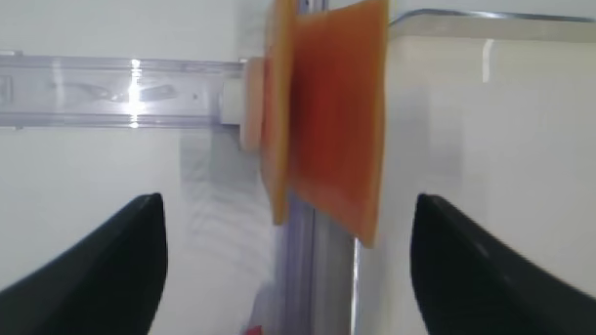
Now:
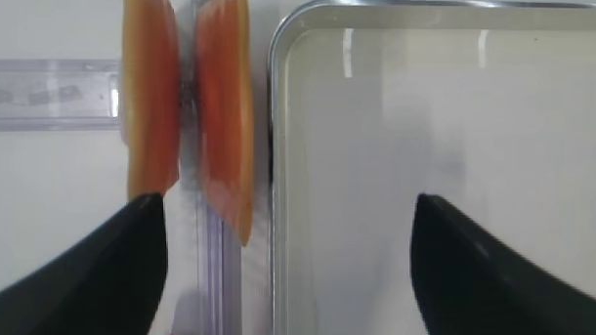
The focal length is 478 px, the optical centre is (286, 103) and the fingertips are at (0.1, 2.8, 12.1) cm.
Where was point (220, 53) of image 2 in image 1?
[344, 63]
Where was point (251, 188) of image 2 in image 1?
[378, 194]
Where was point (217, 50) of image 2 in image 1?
[337, 60]
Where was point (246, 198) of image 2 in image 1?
[373, 203]
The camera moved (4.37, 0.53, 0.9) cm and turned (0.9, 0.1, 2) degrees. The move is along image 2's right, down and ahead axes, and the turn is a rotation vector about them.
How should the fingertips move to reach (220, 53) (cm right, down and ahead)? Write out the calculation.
Same point in image 1: (344, 63)
Lens distortion: small
Without the rotation = (344, 63) rotated by (-0.9, -0.1, -2) degrees = (342, 69)
Disparity in x = 342 − 220 = 122 px
Pixels from centre = 342 − 286 = 56 px
Depth = (focal length × move right − pixels from centre × move ahead) / disparity = (478 × 4.37 − 56 × 0.9) / 122 = (2088.86 − 50.4) / 122 = 2038.46 / 122 = 16.7 cm
Right of the camera = (x − centre x) × depth / focal length = (220 − 286) × 16.7 / 478 = -2.3 cm
Down from the camera = (y − centre y) × depth / focal length = (53 − 103) × 16.7 / 478 = -1.7 cm
Offset = (right, down, depth) − fingertips = (-2.3, -1.7, 16.7) − (0.1, 2.8, 12.1) = (-2.4, -4.5, 4.6) cm
Would closing now pinch that exact spot? no
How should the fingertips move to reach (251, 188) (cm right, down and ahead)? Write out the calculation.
Same point in image 1: (378, 194)
Lens distortion: small
Without the rotation = (378, 194) rotated by (-0.9, -0.1, -2) degrees = (381, 199)
Disparity in x = 381 − 251 = 130 px
Pixels from centre = 381 − 286 = 95 px
Depth = (focal length × move right − pixels from centre × move ahead) / disparity = (478 × 4.37 − 95 × 0.9) / 130 = (2088.86 − 85.5) / 130 = 2003.36 / 130 = 15.4 cm
Right of the camera = (x − centre x) × depth / focal length = (251 − 286) × 15.4 / 478 = -1.1 cm
Down from the camera = (y − centre y) × depth / focal length = (188 − 103) × 15.4 / 478 = 2.7 cm
Offset = (right, down, depth) − fingertips = (-1.1, 2.7, 15.4) − (0.1, 2.8, 12.1) = (-1.2, -0.1, 3.3) cm
Would closing now pinch that exact spot? no
